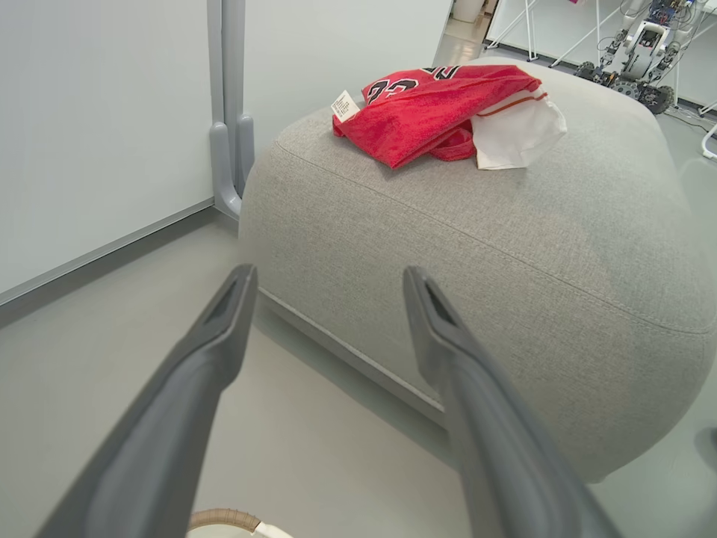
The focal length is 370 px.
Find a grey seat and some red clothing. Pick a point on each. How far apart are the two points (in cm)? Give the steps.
Grey seat: pixel (553, 243), depth ≈ 34.5 cm
Red clothing: pixel (423, 101), depth ≈ 38.5 cm
Offset in the image plane ≈ 19.0 cm
Depth offset = 38.5 - 34.5 = 4.0 cm
Total distance = sqrt(offset in the image plane^2 + depth offset^2) = sqrt(19.0^2 + 4.0^2) = 19.4 cm
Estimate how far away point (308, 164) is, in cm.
43.5
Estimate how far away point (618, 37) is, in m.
2.404
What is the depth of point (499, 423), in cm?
6.3
